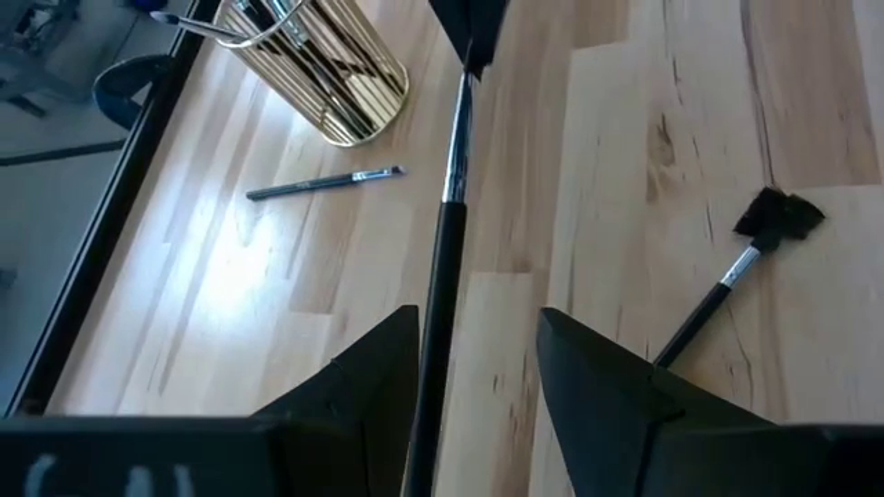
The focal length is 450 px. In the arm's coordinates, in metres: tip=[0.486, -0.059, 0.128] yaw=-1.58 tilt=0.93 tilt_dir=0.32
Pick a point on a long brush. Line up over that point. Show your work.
Long brush: at (445, 236)
Going straight down, the gripper lands at: (570, 408)
Gap right in the picture ≈ -0.009 m
Gap up in the picture ≈ 0.027 m
Picture right, in the arm's axes = (cos(yaw), sin(yaw)) = (cos(-1.58), sin(-1.58)) = (-0.009, -1.000)
Picture up, in the arm's axes = (-sin(yaw), cos(yaw)) = (1.000, -0.009)
Move = gap right × picture right + gap up × picture up = -0.009 × (-0.009, -1.000) + 0.027 × (1.000, -0.009) = (0.027, 0.009) m
Goal = tip + move = (0.486, -0.059) + (0.027, 0.009) = (0.513, -0.050) m
Distance to move = √(0.027² + 0.009²) = 0.028 m
Lined up before moving (within 0.02 m)? 0.028 ≥ 0.02, so no
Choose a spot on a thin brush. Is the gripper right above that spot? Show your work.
Thin brush: at (325, 182)
Going straight down, the gripper lands at: (570, 408)
Gap right in the picture ≈ -0.149 m
Gap up in the picture ≈ 0.165 m
Picture right, in the arm's axes = (cos(yaw), sin(yaw)) = (cos(-1.58), sin(-1.58)) = (-0.009, -1.000)
Picture up, in the arm's axes = (-sin(yaw), cos(yaw)) = (1.000, -0.009)
Move = gap right × picture right + gap up × picture up = -0.149 × (-0.009, -1.000) + 0.165 × (1.000, -0.009) = (0.166, 0.148) m
Goal = tip + move = (0.486, -0.059) + (0.166, 0.148) = (0.652, 0.089) m
Distance to move = √(0.166² + 0.148²) = 0.222 m
Lined up (within 0.02 m)? 0.222 ≥ 0.02, so no
